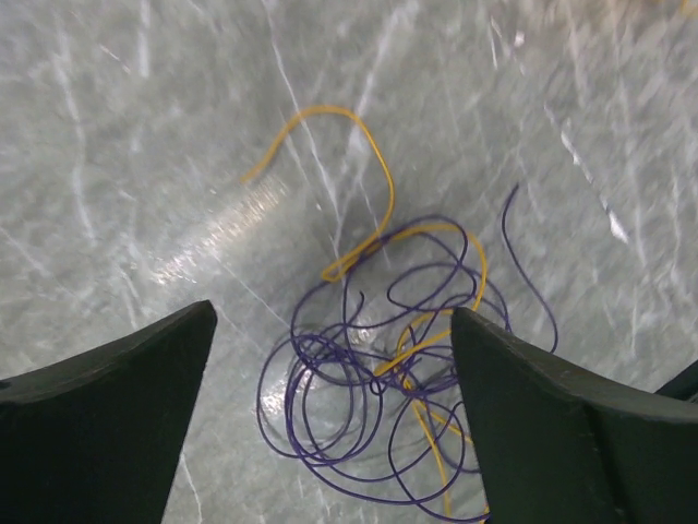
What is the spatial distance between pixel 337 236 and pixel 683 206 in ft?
0.779

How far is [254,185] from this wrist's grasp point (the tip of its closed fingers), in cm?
13.9

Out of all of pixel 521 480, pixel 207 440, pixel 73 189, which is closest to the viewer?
pixel 521 480

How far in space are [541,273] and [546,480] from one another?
228 mm

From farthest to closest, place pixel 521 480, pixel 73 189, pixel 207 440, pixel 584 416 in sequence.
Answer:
pixel 207 440 > pixel 73 189 > pixel 521 480 > pixel 584 416

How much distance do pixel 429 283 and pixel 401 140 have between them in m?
0.092

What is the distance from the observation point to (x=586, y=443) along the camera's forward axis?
65 millimetres

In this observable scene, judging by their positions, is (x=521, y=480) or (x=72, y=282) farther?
(x=72, y=282)

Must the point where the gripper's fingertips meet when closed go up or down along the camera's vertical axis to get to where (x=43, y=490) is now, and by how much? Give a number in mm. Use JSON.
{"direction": "down", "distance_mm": 19}

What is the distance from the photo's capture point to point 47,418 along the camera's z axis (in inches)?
2.70

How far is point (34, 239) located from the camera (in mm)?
251

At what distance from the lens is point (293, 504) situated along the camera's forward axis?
283 millimetres

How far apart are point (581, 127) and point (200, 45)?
0.802 ft

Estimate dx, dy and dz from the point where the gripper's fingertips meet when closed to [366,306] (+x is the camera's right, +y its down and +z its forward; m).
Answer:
(0.018, 0.009, 0.125)

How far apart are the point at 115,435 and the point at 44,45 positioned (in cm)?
25.5

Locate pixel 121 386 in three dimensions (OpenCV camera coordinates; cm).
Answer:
(-4.8, 2.6, 9.0)

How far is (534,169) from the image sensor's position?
10.86 inches

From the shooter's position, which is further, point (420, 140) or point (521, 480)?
point (420, 140)

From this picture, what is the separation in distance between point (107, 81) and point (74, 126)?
1.28 inches

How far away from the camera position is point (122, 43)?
0.245m

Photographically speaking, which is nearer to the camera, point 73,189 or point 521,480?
point 521,480

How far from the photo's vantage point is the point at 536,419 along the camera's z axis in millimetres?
82

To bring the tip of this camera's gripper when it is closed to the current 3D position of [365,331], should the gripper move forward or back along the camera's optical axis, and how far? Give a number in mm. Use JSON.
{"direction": "forward", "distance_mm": 126}

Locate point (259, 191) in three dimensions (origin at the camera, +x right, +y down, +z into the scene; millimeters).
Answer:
(-54, -45, 261)

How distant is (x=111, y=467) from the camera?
0.286 feet

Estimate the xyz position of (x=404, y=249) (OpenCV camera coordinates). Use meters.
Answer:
(0.036, -0.010, 0.273)

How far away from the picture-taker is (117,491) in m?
0.089
